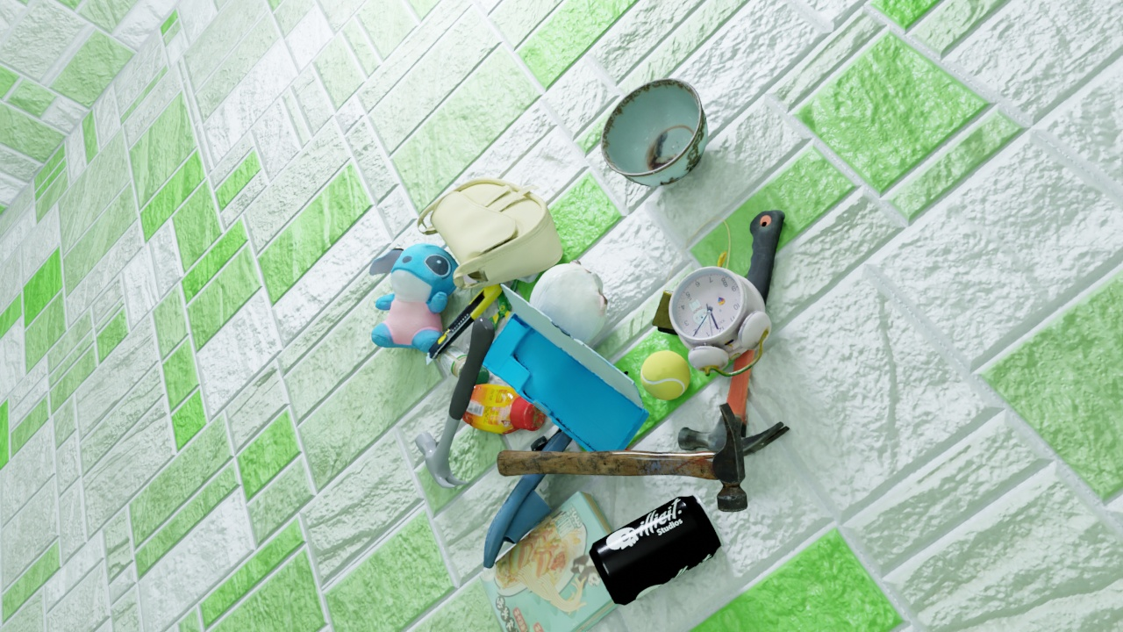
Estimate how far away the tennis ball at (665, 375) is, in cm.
106.0
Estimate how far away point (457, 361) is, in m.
1.27
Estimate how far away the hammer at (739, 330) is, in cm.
103.7
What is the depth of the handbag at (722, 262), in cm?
111.4
